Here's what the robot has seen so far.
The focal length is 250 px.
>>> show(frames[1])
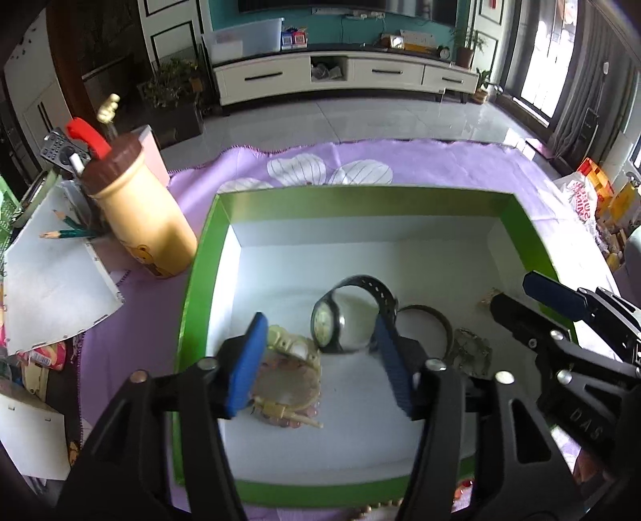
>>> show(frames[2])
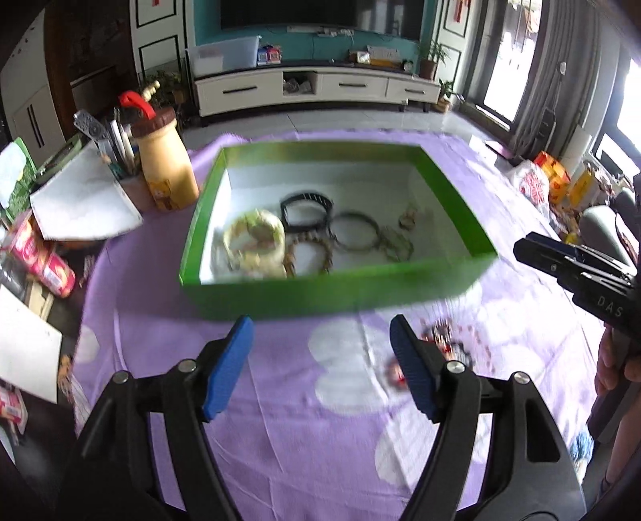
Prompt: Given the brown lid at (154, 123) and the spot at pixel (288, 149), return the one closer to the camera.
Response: brown lid at (154, 123)

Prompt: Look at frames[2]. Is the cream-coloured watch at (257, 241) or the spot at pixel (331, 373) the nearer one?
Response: spot at pixel (331, 373)

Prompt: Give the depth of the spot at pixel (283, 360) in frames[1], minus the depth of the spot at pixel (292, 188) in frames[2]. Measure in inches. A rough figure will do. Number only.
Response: -6

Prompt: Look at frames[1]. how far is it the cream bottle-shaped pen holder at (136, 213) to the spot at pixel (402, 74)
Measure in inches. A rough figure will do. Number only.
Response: 74

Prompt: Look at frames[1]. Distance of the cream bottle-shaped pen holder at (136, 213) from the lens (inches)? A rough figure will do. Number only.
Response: 6

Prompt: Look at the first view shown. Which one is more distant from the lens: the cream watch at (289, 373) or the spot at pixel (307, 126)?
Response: spot at pixel (307, 126)

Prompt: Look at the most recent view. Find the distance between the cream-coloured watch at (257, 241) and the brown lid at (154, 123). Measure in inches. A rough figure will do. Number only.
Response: 8

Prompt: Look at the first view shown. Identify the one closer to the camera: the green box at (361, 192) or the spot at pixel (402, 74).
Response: green box at (361, 192)

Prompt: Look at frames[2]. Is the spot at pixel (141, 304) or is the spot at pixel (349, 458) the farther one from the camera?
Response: spot at pixel (141, 304)

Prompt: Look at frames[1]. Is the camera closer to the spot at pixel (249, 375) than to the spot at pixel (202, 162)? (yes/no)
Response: Yes

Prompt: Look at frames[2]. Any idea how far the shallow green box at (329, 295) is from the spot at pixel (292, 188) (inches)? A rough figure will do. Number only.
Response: 8

